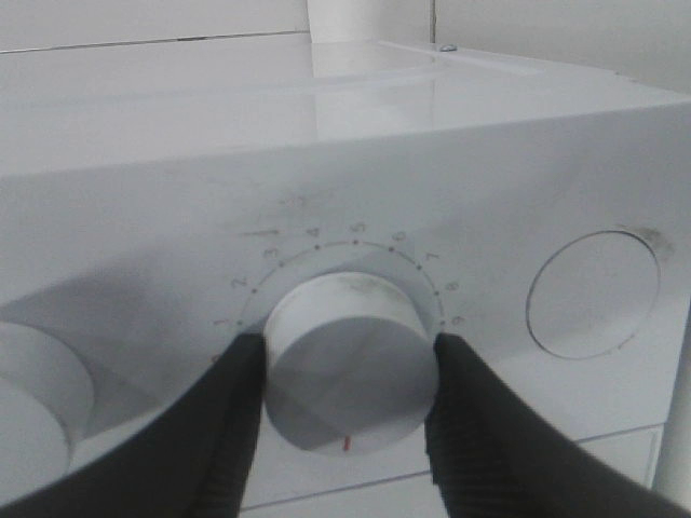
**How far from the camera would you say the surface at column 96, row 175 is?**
Close to 3.9 in.

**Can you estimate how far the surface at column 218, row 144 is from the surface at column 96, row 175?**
Roughly 0.9 in.

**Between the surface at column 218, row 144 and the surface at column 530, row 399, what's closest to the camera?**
The surface at column 218, row 144.

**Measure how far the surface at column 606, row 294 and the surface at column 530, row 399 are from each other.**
About 1.3 in.

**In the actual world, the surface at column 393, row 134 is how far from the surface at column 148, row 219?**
It comes to 1.9 in.

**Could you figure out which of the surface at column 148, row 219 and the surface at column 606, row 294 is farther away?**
Probably the surface at column 606, row 294.

